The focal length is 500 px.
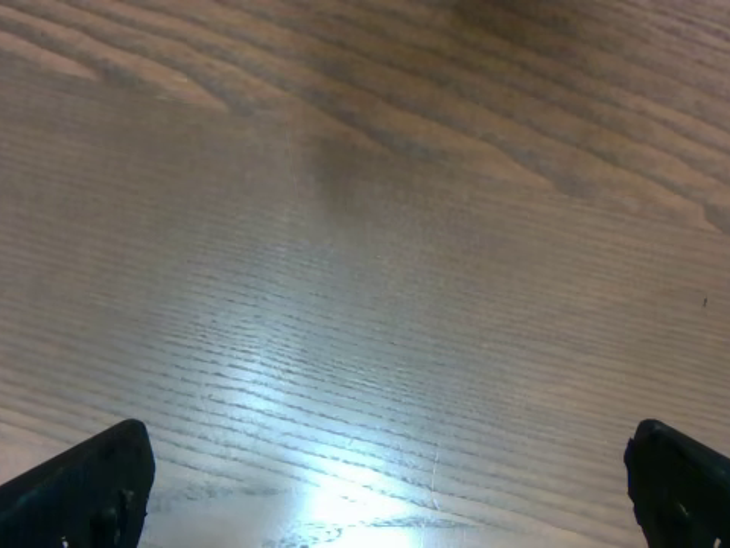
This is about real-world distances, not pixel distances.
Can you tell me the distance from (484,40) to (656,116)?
3.65 inches

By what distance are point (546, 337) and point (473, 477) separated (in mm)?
84

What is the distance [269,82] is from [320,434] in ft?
0.575

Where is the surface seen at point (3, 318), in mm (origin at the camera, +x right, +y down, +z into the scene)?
(-177, 22, 248)

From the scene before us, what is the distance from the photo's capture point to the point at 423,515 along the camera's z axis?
0.261m

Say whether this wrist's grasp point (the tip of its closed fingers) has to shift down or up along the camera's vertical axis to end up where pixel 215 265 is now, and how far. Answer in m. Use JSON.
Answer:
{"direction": "up", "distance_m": 0.038}

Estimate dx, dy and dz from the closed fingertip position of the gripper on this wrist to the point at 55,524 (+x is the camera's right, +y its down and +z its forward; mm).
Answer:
(-47, 2, -24)

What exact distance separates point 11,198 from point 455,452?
9.95 inches

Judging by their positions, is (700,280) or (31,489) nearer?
(31,489)

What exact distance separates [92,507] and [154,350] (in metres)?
0.181

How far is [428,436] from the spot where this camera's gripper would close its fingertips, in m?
0.171

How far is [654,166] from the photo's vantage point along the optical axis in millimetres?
238

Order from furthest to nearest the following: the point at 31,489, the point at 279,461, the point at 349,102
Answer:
1. the point at 279,461
2. the point at 349,102
3. the point at 31,489

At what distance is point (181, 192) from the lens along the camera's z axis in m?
0.240

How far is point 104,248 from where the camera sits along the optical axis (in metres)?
0.244

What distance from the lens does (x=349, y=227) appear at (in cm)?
24.2

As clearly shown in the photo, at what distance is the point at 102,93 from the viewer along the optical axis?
0.235 meters

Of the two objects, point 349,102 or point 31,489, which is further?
point 349,102

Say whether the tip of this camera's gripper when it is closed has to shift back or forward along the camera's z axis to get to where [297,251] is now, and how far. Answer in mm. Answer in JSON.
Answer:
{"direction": "forward", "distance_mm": 149}

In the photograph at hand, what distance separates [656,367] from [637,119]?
0.417 ft

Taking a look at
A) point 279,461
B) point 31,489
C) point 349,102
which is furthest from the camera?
point 279,461

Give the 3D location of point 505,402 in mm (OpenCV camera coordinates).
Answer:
(73, 67, 254)

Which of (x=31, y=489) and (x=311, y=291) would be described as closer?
(x=31, y=489)

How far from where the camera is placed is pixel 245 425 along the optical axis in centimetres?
25.5

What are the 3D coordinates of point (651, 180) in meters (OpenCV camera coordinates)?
(0.143, -0.047, 0.239)

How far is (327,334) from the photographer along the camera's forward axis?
0.249 meters

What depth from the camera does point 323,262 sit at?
24.4 centimetres
